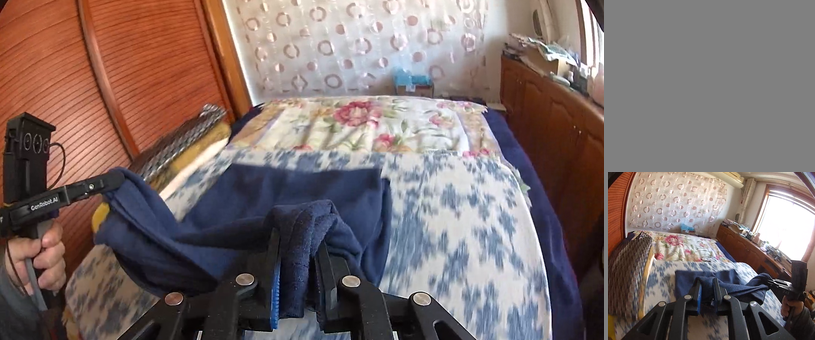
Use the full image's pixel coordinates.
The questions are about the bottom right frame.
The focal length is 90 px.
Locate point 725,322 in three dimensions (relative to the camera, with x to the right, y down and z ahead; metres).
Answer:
(0.041, 0.190, 0.186)

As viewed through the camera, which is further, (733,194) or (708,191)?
(733,194)

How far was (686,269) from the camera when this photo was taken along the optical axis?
1.067ft

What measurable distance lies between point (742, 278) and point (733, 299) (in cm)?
36.5

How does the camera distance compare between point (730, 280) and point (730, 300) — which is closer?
point (730, 300)

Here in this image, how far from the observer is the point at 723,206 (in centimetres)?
193.8

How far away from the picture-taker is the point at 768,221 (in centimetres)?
154.0

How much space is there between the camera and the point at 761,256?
1261 mm

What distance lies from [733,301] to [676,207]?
1.97 m

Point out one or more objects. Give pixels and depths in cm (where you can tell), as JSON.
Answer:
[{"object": "navy blue garment", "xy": [736, 288]}, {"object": "cluttered wooden sideboard", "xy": [750, 249], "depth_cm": 144.9}, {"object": "floral quilt", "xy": [684, 247], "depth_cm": 99.0}]

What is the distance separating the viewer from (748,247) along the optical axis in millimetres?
1495

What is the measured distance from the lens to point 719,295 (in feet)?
0.26

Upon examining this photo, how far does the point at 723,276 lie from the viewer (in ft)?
1.06

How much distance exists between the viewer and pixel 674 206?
1.48m

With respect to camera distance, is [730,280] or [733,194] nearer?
[730,280]

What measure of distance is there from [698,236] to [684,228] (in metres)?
0.41

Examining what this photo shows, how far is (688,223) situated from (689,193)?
2.390 feet

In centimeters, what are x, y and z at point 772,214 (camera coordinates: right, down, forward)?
(140.9, -96.2, 143.5)
